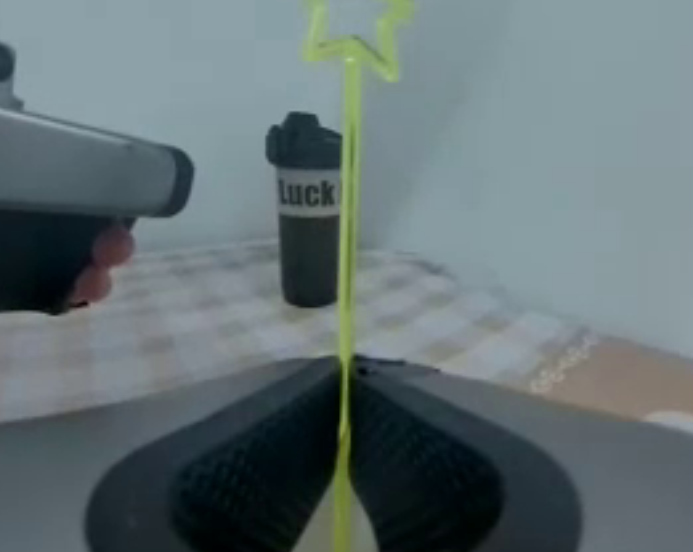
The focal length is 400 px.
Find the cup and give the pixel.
column 309, row 240
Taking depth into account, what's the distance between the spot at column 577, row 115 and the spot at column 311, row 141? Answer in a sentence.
In the real scene, the spot at column 577, row 115 and the spot at column 311, row 141 are separated by 28.7 centimetres, point to point.
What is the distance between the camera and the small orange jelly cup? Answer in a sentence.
There isn't a small orange jelly cup in this view.
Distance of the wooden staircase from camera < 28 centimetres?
This image doesn't seem to have a wooden staircase in it.
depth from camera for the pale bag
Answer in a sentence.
I can't tell, because I don't see any pale bag.
